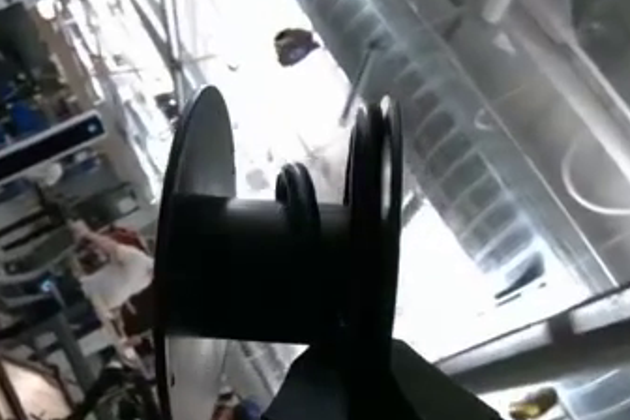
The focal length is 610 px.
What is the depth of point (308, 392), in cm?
8.1
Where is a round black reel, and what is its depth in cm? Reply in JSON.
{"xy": [276, 272], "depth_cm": 10.7}
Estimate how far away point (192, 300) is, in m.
0.109
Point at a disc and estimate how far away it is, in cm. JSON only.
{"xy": [197, 353], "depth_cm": 12.4}
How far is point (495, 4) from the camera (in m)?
2.530
